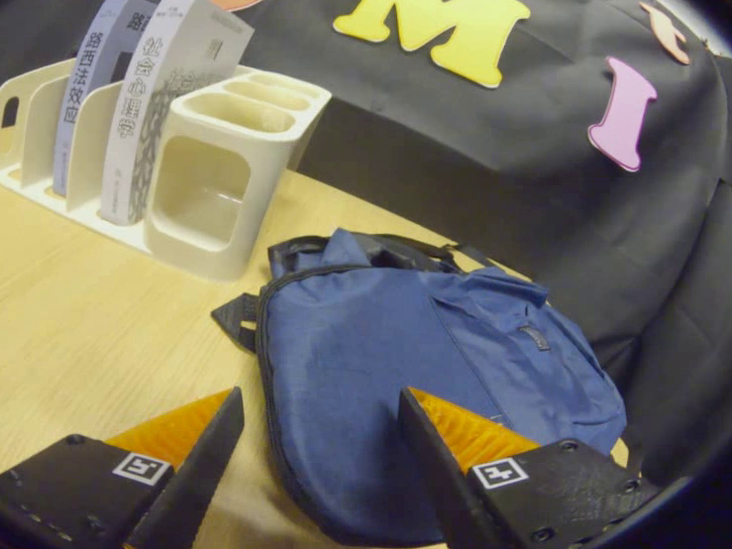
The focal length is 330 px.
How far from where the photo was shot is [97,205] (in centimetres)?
21.0

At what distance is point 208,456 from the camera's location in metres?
0.083

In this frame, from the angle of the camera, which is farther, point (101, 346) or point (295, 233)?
point (295, 233)

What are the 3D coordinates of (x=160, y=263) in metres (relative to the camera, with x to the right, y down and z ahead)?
(-0.167, -0.009, 0.219)

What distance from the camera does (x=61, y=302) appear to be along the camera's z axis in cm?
13.8

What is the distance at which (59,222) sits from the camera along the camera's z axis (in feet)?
0.583

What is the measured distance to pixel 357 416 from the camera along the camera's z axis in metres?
0.160

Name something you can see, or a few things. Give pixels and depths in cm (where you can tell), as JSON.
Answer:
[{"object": "wooden table", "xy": [8, 308]}, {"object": "rack", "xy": [206, 179]}, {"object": "blue schoolbag", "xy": [384, 368], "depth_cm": 20.0}]

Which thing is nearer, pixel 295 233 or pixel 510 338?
pixel 510 338

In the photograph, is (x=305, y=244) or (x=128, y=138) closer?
(x=128, y=138)

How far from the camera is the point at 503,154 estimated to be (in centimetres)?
55.0

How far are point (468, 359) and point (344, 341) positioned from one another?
0.370 feet

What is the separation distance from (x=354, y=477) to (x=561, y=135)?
0.718 m

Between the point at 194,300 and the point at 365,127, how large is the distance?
1.605 feet

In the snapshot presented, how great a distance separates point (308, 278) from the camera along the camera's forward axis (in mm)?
247

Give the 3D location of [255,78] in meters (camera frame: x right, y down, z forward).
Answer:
(-0.121, -0.256, 0.280)

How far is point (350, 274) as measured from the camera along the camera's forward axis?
0.273 meters

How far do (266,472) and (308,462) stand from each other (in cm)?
3.4
